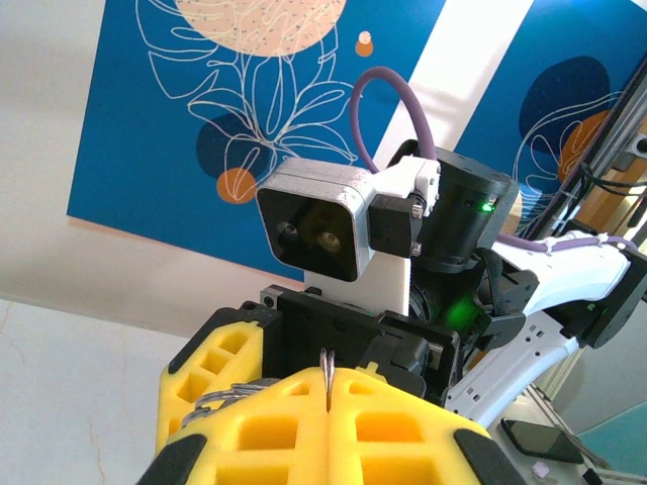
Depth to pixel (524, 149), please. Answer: 26.7 in.
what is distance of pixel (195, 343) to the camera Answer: 6.3 in.
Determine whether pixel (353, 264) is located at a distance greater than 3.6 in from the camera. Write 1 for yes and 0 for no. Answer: 1
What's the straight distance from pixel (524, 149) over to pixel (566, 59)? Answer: 5.8 in.
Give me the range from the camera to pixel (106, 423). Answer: 18.9 in.
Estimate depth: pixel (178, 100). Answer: 22.1 in.
